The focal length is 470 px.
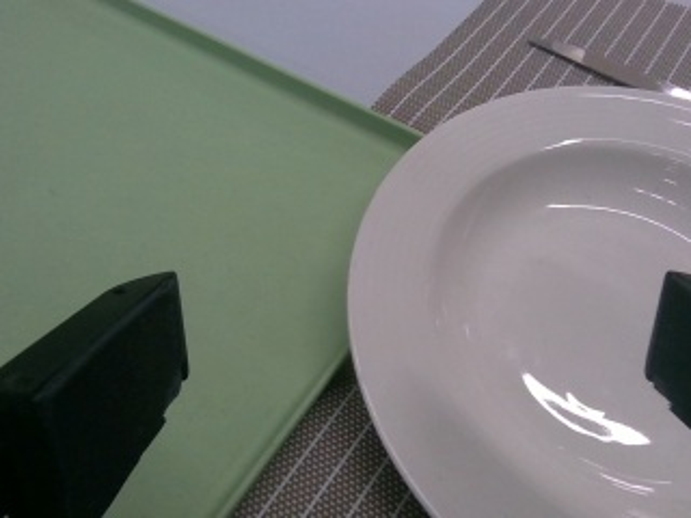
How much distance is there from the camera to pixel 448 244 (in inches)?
7.35

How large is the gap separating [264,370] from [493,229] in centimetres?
11.3

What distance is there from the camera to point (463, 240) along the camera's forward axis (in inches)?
7.58

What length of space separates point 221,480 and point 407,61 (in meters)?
0.24

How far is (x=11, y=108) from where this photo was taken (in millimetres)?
279

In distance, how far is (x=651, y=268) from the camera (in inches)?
7.52

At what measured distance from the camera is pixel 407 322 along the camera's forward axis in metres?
0.17

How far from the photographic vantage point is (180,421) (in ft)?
0.60

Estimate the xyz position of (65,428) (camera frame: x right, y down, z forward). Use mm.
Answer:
(-35, 21, 60)

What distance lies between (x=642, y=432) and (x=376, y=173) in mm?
159

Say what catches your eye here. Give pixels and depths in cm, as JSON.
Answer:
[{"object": "tray", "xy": [130, 171], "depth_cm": 24.9}, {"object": "plate", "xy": [605, 292], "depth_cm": 18.8}, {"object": "knife", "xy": [605, 65], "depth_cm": 26.8}]

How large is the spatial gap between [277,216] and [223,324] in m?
0.06

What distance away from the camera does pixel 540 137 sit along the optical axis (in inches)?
8.07

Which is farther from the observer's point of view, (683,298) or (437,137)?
(437,137)

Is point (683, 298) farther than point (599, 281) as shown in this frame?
No

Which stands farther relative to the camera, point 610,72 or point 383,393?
point 610,72

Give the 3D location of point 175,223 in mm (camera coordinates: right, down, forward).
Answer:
(-81, -17, 230)

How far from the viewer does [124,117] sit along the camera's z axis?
269 mm
